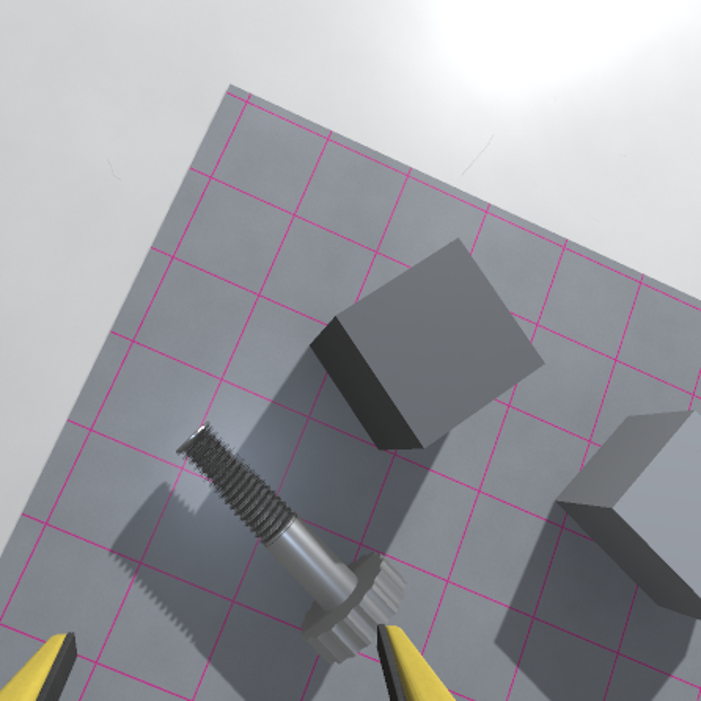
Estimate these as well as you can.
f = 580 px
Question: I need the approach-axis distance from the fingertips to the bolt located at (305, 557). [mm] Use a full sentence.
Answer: The forward distance from the fingertips along the gripper's pointing direction to the bolt located at (305, 557) is 65 mm.

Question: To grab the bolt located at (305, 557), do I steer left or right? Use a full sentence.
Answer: In the photo, the bolt located at (305, 557) is found to the right of the gripper.

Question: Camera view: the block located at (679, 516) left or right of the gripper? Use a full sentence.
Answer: For alignment with the block located at (679, 516), the direction of travel is right.

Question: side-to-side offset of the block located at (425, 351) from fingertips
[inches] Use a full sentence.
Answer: The sideways correction needed to align the end effector with the block located at (425, 351) is 2.3 in to the right.

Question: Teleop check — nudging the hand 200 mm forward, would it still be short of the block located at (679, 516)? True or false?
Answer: false

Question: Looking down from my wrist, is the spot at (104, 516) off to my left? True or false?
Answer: true

